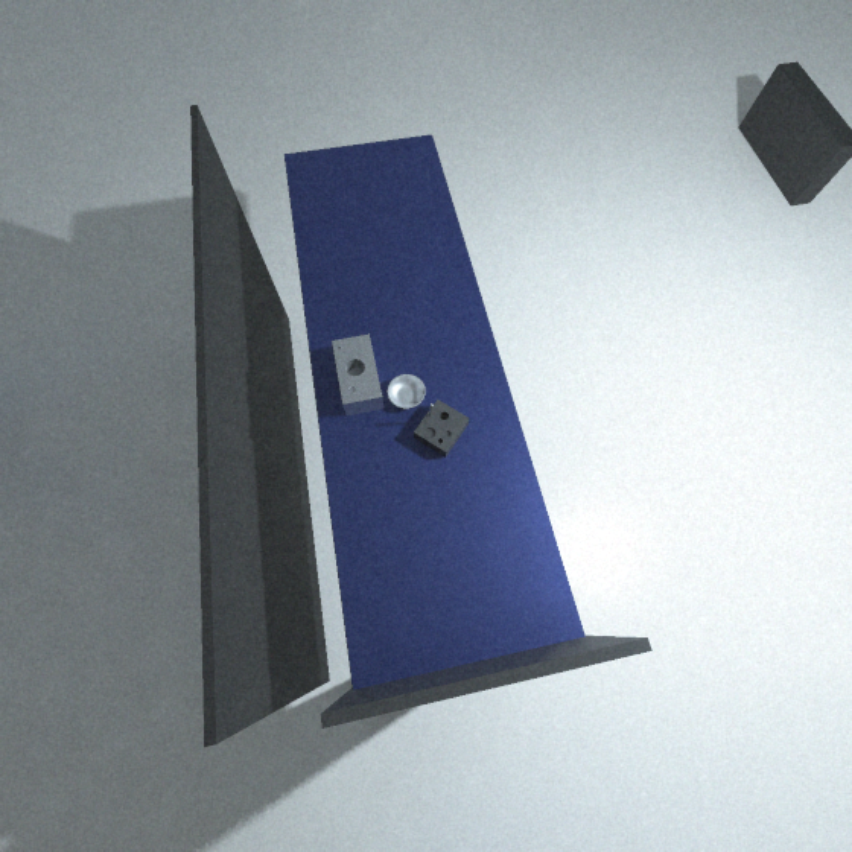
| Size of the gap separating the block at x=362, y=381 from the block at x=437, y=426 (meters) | 0.109 meters |
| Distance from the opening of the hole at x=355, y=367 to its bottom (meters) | 0.040 meters |
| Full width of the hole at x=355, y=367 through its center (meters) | 0.049 meters |
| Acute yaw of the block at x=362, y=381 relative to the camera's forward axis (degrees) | 13° |
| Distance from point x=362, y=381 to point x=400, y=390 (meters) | 0.113 meters |
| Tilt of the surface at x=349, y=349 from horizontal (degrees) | 0° |
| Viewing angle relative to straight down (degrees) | 23° |
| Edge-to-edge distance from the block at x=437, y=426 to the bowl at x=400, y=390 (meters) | 0.033 meters |
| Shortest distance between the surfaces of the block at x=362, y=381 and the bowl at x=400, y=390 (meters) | 0.015 meters |
